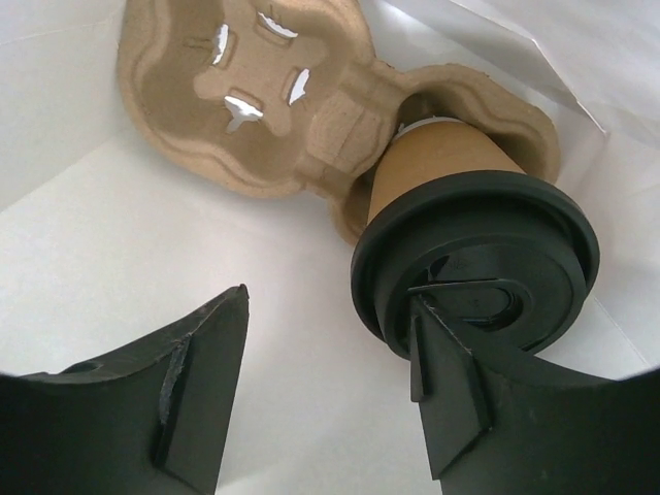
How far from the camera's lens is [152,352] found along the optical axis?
8.3 cm

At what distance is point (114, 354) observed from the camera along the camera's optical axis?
0.264 ft

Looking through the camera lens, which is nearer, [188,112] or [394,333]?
[394,333]

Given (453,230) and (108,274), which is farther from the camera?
(108,274)

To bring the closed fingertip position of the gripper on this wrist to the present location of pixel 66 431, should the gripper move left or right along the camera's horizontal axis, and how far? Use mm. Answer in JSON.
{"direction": "left", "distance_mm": 33}

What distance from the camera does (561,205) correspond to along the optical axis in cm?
12.9

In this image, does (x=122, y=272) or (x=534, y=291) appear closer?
(x=534, y=291)

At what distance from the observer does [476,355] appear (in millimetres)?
83

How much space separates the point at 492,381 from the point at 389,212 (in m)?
0.078

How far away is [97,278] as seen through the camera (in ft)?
0.969

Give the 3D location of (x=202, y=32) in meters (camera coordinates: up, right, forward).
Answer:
(0.099, -0.059, 0.185)

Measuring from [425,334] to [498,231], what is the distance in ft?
0.129

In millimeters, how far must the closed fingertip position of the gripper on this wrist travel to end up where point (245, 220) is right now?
138

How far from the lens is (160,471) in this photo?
78mm

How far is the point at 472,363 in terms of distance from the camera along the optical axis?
0.261 feet

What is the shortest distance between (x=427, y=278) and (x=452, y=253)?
0.041 feet

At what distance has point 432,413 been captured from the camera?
108 mm

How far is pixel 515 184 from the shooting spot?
127 millimetres

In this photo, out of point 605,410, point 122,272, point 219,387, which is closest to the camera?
point 605,410

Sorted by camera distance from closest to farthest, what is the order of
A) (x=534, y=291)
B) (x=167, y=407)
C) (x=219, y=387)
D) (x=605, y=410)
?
(x=605, y=410), (x=167, y=407), (x=219, y=387), (x=534, y=291)

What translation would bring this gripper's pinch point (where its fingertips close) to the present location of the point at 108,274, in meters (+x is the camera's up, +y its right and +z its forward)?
(-0.002, -0.161, 0.145)

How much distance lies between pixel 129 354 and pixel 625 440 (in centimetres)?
8.2

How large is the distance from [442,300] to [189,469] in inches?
3.53

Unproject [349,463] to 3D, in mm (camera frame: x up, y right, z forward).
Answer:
(-189, 15, 351)

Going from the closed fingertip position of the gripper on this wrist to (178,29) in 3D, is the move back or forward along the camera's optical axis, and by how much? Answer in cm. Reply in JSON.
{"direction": "forward", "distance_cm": 3.3}

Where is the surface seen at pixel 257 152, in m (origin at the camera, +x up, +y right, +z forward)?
(0.048, -0.037, 0.203)

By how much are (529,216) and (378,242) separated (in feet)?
0.162
